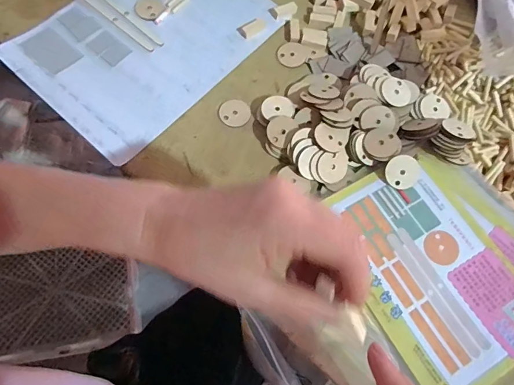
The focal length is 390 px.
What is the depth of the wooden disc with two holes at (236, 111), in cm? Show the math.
Endpoints: (217, 113), (251, 113)
True span: about 3.7 cm
Span in the image = 251 - 217 = 34 px
Depth = focal length * true span / span in the image = 390 * 3.7 / 34 = 42.4 cm
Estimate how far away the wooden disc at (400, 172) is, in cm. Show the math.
Endpoints: (384, 172), (420, 172)
True span: about 3.6 cm
Span in the image = 420 - 384 = 36 px
Depth = focal length * true span / span in the image = 390 * 3.6 / 36 = 39.0 cm
